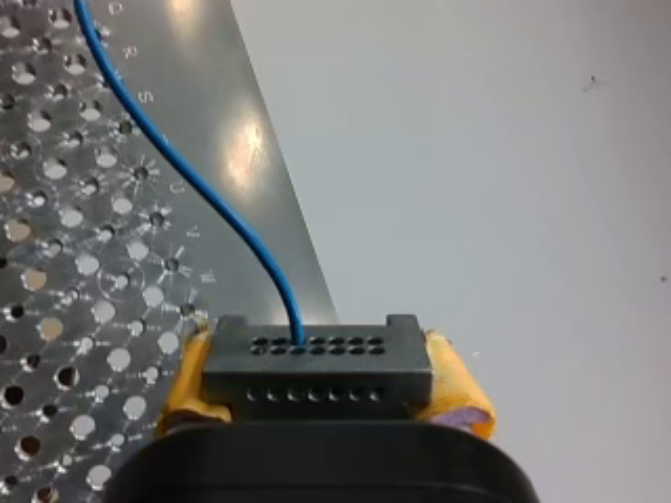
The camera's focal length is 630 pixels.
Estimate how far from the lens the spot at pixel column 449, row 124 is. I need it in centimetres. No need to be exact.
about 105 cm
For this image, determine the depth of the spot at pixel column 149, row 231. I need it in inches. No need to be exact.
about 10 in
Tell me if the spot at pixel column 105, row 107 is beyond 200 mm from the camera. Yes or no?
yes
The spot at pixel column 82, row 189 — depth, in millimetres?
about 249 mm
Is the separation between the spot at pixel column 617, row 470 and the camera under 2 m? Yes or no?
yes
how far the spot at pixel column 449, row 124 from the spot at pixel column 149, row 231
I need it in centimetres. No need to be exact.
about 86 cm
